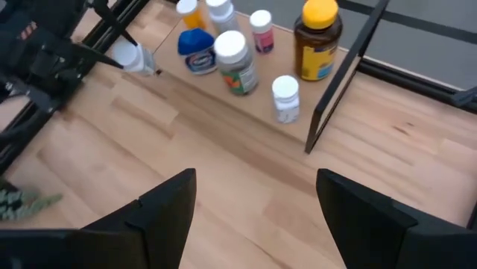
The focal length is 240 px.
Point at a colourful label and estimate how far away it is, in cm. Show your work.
Location: (318, 56)
Edge pixels: (302, 60), (333, 63)
Size in the image = sqrt((333 - 302)^2 + (63 - 60)^2) = 31 px
Real size ≈ 5.2 cm
Depth = focal length * real size / size in the image = 240 * 5.2 / 31 = 40.3 cm
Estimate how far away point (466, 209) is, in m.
0.376
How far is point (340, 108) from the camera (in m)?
0.470
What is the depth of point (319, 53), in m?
0.370
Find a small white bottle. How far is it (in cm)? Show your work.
Location: (285, 86)
Edge pixels: (274, 100), (298, 98)
Size in the image = sqrt((298 - 274)^2 + (100 - 98)^2) = 24 px
Real size ≈ 3.8 cm
Depth = focal length * real size / size in the image = 240 * 3.8 / 24 = 38.0 cm
